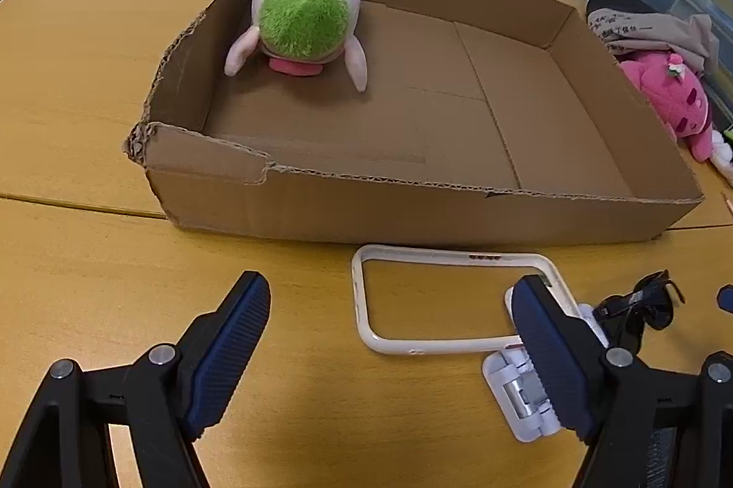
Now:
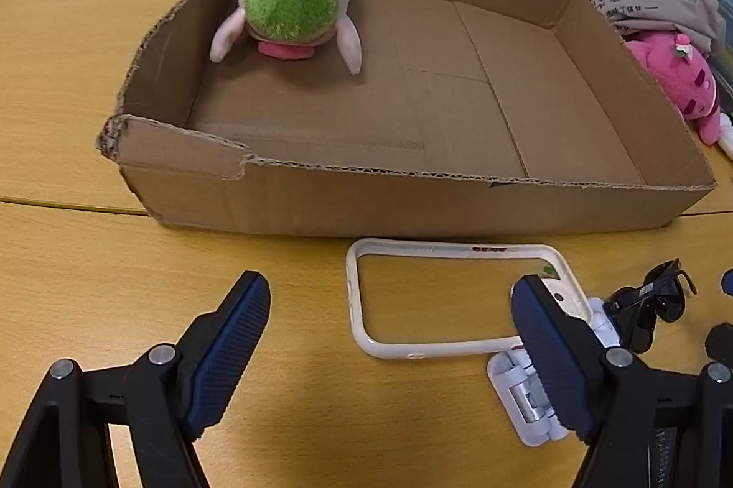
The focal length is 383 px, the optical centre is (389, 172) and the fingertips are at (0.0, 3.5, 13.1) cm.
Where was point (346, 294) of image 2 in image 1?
[351, 295]
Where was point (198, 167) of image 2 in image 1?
[223, 172]
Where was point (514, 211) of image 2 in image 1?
[509, 221]
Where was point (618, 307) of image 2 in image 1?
[606, 313]
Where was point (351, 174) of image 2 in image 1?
[361, 182]
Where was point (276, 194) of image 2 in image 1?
[291, 200]
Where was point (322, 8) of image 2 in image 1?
[333, 29]
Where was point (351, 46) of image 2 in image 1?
[359, 65]
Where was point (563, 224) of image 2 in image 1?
[554, 235]
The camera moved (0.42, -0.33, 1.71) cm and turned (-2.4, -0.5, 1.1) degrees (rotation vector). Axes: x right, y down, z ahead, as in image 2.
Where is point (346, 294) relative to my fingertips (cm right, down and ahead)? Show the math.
Same point in image 1: (351, 295)
Lens distortion: small
With the camera's turn undone = (351, 295) rotated by (2.4, 0.5, -1.1) degrees = (357, 278)
Parallax in y = 278 − 294 = -16 px
Pixels from centre = 278 − 172 = 106 px
Depth = (focal length × move down − pixels from centre × move ahead) ÷ parallax = (383 × (-0.33) − 106 × 1.71) ÷ (-16) = (-126.39 − 181.26) ÷ (-16) = -307.65 ÷ (-16) = 19.2 cm
Right of the camera ≈ -2.2 cm
Down from the camera ≈ 6.3 cm
From the fingertips = (right, down, depth) − fingertips = (-2.2, 6.3, 19.2) − (0.0, 3.5, 13.1) = (-2.2, 2.8, 6.1) cm
Would the fingertips close on that exact spot? no
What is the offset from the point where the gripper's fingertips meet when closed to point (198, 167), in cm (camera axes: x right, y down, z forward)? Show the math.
Same point in image 1: (223, 172)
Lens distortion: too large to triangulate
Estimated depth ≈ 13.6 cm
Right of the camera ≈ -7.4 cm
Down from the camera ≈ -0.2 cm
From the fingertips = (right, down, depth) − fingertips = (-7.4, -0.2, 13.6) − (0.0, 3.5, 13.1) = (-7.4, -3.7, 0.5) cm
Would the fingertips close on that exact spot? no
